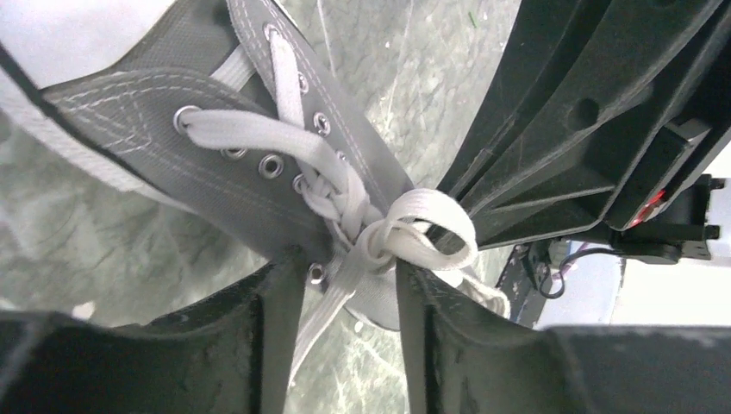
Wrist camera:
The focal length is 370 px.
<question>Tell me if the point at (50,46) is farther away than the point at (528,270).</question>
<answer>no</answer>
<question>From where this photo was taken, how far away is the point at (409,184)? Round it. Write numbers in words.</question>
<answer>seventeen centimetres</answer>
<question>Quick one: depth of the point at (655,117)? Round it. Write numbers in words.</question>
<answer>eleven centimetres</answer>
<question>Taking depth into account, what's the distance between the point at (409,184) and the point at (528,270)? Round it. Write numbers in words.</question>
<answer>twenty-nine centimetres</answer>
